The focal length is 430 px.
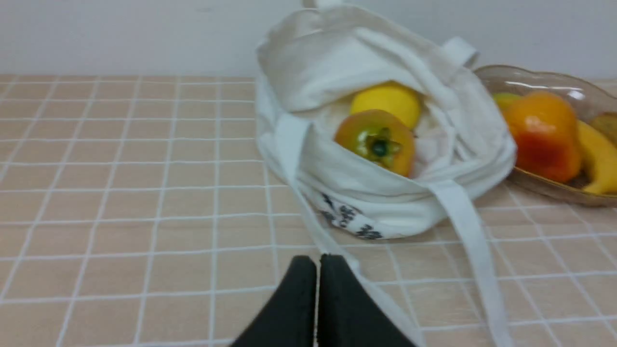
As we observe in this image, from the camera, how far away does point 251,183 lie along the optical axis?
0.417m

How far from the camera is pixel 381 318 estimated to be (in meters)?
0.083

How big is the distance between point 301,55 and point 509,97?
0.842 feet

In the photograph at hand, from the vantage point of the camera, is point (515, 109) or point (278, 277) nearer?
point (278, 277)

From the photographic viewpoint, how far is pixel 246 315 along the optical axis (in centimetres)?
30.8

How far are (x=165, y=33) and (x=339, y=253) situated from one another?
0.374m

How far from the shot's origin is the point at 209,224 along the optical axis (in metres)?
0.372

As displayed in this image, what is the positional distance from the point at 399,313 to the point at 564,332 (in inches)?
4.84

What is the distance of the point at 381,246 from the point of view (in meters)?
0.366

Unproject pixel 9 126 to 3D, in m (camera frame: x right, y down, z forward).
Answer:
(-0.316, -0.056, 0.460)

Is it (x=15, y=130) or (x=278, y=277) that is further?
(x=15, y=130)

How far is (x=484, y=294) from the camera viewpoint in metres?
0.294

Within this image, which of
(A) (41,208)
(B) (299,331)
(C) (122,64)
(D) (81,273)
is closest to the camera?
(B) (299,331)

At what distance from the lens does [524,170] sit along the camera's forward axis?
0.397m

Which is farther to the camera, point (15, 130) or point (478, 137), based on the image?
point (15, 130)

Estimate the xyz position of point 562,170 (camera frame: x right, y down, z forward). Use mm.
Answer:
(239, -8, 416)

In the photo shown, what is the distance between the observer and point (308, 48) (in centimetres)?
44.3

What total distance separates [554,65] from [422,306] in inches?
19.14

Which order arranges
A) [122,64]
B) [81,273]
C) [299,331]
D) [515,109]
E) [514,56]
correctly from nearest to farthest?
[299,331] → [81,273] → [515,109] → [122,64] → [514,56]

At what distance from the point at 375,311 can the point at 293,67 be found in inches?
15.24

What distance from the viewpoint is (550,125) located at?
0.411 m

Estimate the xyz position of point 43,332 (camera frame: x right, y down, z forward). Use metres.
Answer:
(-0.175, 0.101, 0.287)

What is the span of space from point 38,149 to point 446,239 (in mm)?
400
